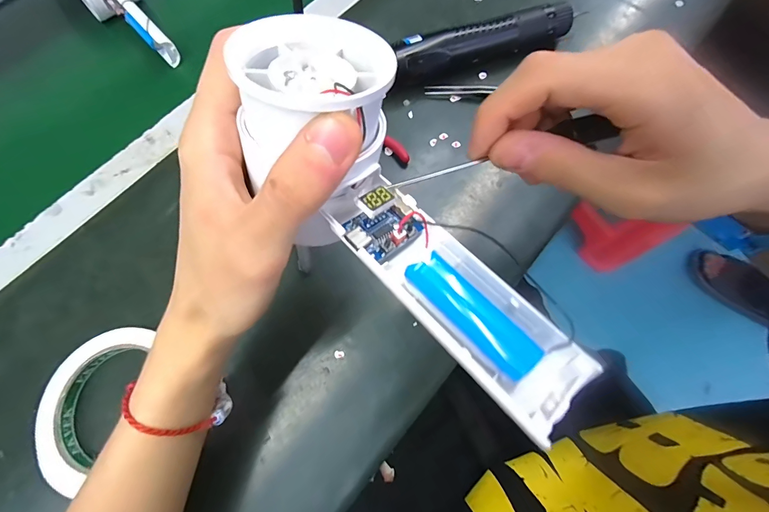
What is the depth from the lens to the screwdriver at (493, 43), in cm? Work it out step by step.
Edges: (397, 65), (572, 23)
Physical size across the view ≈ 17.6 cm
Apparent size = √((572 - 397)² + (65 - 23)²) = 180 px
Focal length ≈ 370 px
Depth = focal length × physical size / apparent size = 370 × 17.6 / 180 = 36.2 cm
